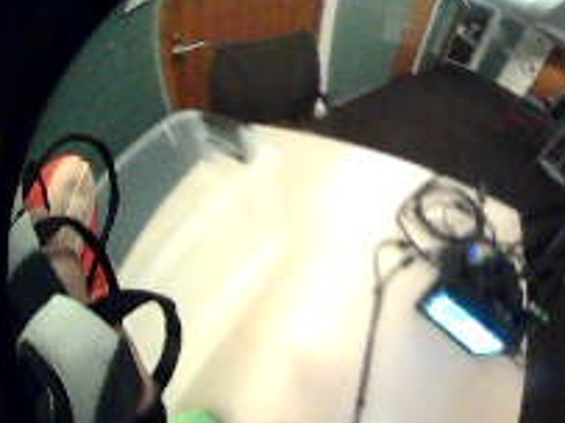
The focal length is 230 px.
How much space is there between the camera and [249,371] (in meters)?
0.264

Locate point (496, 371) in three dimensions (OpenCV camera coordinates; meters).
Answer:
(0.274, 0.216, 0.151)

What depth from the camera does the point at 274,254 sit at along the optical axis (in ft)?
1.128

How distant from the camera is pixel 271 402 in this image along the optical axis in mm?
231

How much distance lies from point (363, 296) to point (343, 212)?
0.480 feet

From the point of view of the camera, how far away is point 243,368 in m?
0.268

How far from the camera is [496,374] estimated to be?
0.149 m

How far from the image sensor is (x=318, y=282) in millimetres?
313

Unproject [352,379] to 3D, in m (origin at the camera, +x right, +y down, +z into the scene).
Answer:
(0.071, 0.207, 0.220)

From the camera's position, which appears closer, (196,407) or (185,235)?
(185,235)

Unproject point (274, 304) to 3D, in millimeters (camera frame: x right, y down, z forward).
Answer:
(-17, 129, 311)

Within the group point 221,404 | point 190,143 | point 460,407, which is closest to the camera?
point 460,407

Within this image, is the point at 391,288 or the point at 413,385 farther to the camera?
the point at 391,288

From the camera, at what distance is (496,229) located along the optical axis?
28.5 centimetres

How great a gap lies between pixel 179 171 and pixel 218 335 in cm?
26.7

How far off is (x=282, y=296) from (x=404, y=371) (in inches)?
7.83

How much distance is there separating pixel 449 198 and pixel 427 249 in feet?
0.428

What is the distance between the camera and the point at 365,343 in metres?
0.242

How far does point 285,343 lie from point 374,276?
15.8 cm

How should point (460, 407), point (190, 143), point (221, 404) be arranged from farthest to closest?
point (190, 143) > point (221, 404) > point (460, 407)

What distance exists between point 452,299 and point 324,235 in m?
0.219

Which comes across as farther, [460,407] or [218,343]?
[218,343]

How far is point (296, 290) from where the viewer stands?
31.4 cm
